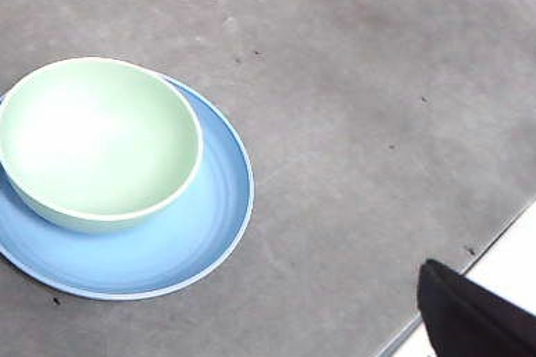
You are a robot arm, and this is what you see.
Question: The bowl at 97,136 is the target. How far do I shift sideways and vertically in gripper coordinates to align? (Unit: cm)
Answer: 7.1 centimetres to the left / 10.4 centimetres down

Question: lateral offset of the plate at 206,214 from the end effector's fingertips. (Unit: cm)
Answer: 1.2 centimetres to the right

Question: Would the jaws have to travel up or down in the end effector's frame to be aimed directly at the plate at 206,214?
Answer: down

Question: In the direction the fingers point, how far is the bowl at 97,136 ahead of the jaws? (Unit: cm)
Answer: approx. 34.8 centimetres

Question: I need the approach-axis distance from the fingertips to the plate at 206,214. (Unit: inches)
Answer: approx. 11.9 inches

